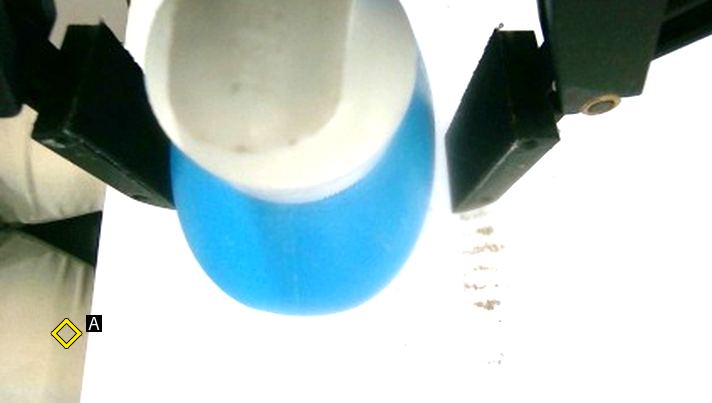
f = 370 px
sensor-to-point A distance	340 millimeters.
